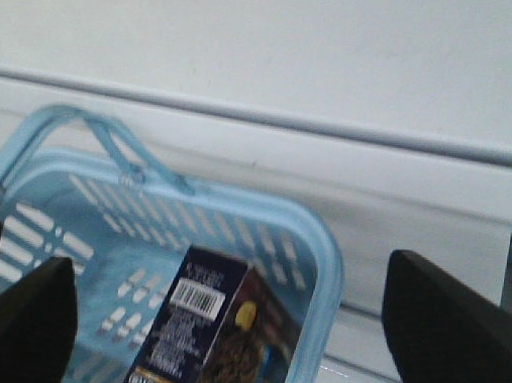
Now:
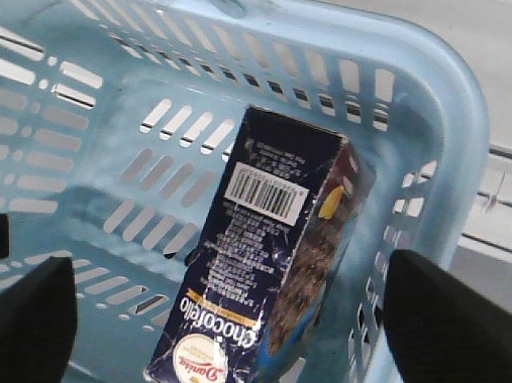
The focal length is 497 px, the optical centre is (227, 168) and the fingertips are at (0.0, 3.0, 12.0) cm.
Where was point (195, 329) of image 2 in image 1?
out of view
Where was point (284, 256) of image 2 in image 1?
[206, 343]
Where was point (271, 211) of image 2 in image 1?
[200, 309]
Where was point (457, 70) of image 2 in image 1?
[322, 230]
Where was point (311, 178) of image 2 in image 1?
[227, 287]
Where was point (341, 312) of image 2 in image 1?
out of view
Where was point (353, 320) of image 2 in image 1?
out of view
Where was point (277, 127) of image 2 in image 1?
[208, 255]
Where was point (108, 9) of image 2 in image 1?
[105, 195]
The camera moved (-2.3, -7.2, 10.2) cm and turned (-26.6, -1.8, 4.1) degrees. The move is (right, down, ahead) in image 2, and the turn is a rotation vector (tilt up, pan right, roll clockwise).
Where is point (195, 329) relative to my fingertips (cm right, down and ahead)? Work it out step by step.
In image 1: out of view, so can't triangulate
Depth by eye ≈ 19.6 cm
Right of the camera = (x - centre x) × depth / focal length = (195 - 227) × 19.6 / 497 = -1.3 cm
Down from the camera = (y - centre y) × depth / focal length = (329 - 168) × 19.6 / 497 = 6.3 cm
Offset = (right, down, depth) - fingertips = (-1.3, 6.3, 19.6) - (0.0, 3.0, 12.0) = (-1.3, 3.3, 7.6) cm
If I closed now, would that point be between the fingertips? no
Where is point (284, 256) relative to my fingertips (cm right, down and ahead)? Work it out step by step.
In image 1: (206, 343)
Lens distortion: small
Without the rotation = (206, 343) rotated by (26.6, 1.8, -4.1) degrees = (226, 106)
Shift in y = 106 - 256 = -150 px
Pixels from centre = 106 - 168 = -62 px
Depth = (focal length × move down - pixels from centre × move ahead) / shift = (497 × (-7.2) - (-62) × 10.2) / (-150) = (-3578.4 - (-632.4)) / (-150) = -2946 / (-150) = 19.6 cm
Right of the camera = (x - centre x) × depth / focal length = (284 - 227) × 19.6 / 497 = 2.2 cm
Down from the camera = (y - centre y) × depth / focal length = (256 - 168) × 19.6 / 497 = 3.5 cm
Offset = (right, down, depth) - fingertips = (2.2, 3.5, 19.6) - (0.0, 3.0, 12.0) = (2.2, 0.5, 7.6) cm
If I closed now, would that point be between the fingertips? no
